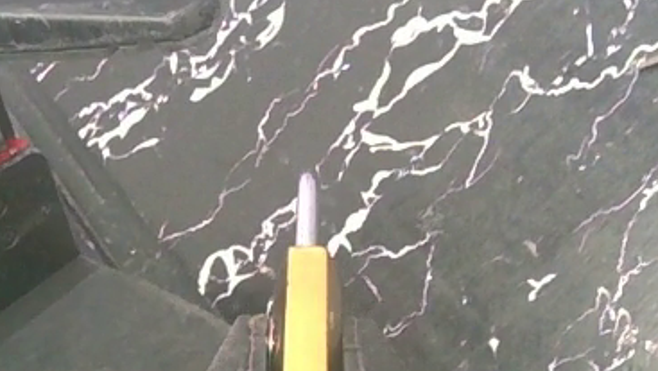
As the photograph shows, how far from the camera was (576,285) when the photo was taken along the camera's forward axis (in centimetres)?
35.7

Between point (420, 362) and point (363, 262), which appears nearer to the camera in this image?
point (420, 362)

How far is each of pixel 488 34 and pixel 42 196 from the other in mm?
275

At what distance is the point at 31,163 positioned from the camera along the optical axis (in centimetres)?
20.6

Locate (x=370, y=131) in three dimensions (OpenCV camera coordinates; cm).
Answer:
(2.2, -2.9, 42.6)

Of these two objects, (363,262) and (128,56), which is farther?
(128,56)

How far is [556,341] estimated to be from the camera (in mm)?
352

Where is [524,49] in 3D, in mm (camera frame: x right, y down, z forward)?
(101, -70, 407)

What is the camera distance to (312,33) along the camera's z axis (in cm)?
46.3

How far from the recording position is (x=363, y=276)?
399 millimetres

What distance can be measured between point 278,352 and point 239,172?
33.5 cm

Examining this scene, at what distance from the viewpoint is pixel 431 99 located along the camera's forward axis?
0.418 m

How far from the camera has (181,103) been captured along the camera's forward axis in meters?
0.485

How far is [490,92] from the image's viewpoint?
0.406 metres

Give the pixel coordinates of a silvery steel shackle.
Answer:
(307, 212)

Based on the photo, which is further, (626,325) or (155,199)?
(155,199)

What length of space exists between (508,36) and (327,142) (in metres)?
0.111

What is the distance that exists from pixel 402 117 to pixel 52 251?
24.0cm
